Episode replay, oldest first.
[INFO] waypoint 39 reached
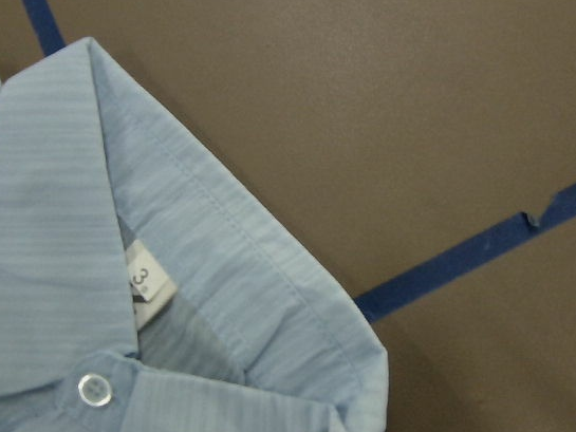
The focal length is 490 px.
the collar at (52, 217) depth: 17.9 cm
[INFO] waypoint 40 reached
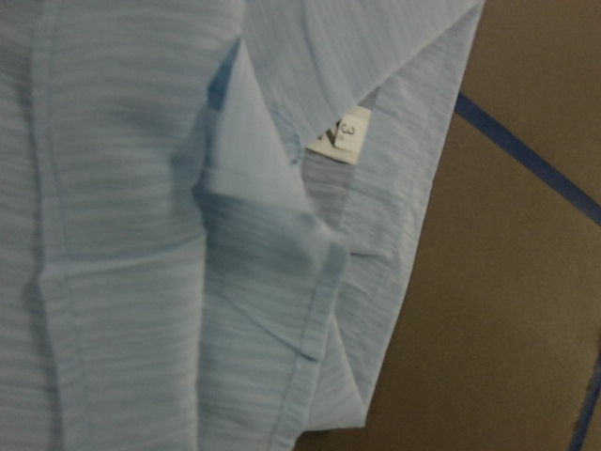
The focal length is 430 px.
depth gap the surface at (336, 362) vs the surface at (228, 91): 2.7 cm
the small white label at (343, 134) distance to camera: 17.8 cm
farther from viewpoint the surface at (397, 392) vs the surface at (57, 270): the surface at (397, 392)
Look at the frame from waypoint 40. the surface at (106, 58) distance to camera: 13.6 cm
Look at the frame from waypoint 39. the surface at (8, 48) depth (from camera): 21.0 cm
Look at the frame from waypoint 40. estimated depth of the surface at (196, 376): 15.3 cm
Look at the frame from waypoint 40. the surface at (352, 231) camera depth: 17.8 cm
